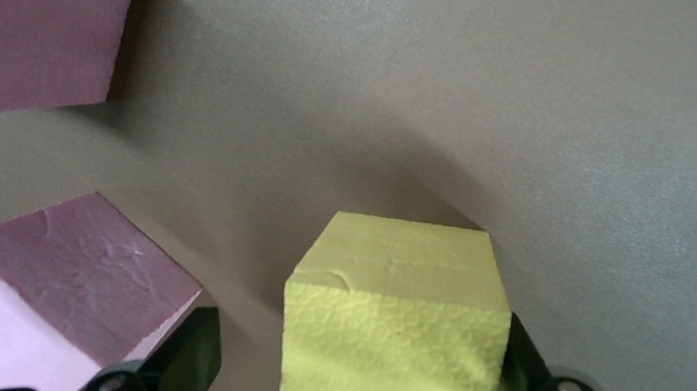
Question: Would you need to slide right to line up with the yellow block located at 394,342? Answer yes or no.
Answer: Yes

